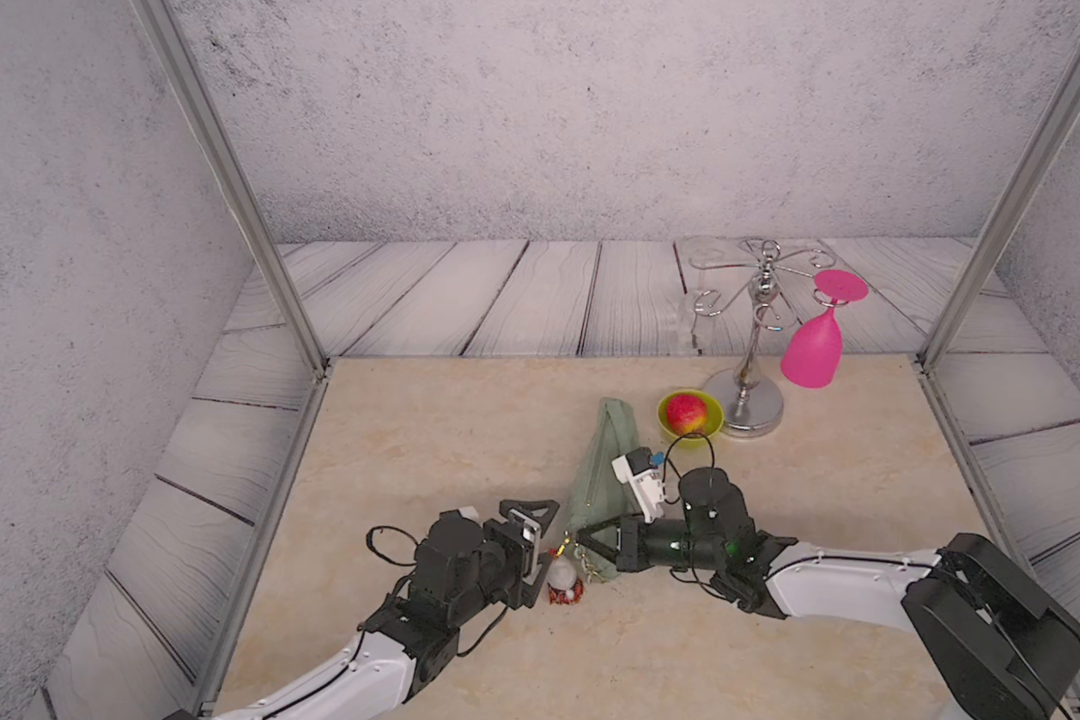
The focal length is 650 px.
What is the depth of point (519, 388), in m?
1.200
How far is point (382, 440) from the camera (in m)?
1.122
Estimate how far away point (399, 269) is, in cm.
112.2
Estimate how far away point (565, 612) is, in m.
0.916
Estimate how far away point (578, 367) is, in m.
1.238
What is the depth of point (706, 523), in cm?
70.7
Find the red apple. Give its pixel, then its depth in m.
(688, 415), 1.065 m
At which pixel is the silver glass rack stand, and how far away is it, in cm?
(748, 402), 114.8 cm
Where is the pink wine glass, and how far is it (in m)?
(810, 357), 0.992 m
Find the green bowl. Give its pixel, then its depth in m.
(690, 419), 1.068 m
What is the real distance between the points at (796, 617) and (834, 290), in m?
0.472
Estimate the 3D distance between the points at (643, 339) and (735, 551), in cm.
61.1
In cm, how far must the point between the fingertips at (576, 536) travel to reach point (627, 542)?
8.1
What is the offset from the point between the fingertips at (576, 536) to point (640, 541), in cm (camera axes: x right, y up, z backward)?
7.7, 0.9, 7.1
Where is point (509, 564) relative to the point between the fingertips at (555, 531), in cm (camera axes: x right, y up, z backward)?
-4.7, -1.9, 9.8
